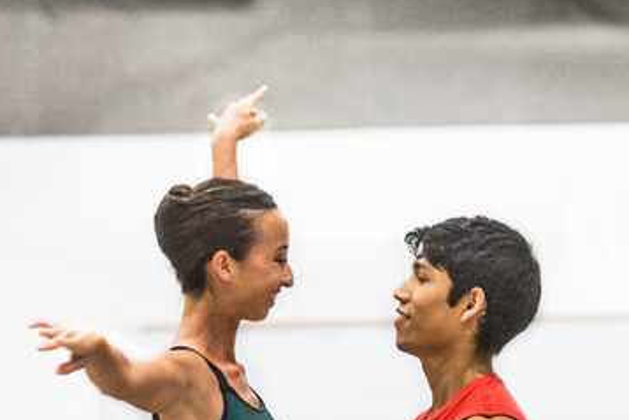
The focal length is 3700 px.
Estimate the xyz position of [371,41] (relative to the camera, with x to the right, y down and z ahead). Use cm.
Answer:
(18, -53, 1158)

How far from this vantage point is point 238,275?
637 cm

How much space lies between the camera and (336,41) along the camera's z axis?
456 inches

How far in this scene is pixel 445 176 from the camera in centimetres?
1110

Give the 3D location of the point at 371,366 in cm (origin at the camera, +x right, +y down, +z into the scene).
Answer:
(17, 46, 1083)

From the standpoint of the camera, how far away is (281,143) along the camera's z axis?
11164 mm

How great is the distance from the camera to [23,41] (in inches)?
458

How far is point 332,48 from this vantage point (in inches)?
456

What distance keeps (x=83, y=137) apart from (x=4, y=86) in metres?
0.51

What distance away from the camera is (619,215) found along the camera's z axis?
11.1m

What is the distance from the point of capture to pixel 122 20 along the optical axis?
458 inches

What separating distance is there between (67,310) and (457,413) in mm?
5328

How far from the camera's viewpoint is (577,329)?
1093 cm

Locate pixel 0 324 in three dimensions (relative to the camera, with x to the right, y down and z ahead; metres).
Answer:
(-0.95, 0.34, 11.19)

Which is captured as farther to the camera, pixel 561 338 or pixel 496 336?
pixel 561 338

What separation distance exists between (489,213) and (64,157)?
1.30 meters

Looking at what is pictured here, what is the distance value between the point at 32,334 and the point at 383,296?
1132 millimetres

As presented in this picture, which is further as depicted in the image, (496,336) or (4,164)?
(4,164)

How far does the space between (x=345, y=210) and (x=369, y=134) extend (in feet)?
0.83

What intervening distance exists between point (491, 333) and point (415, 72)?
5.49 metres
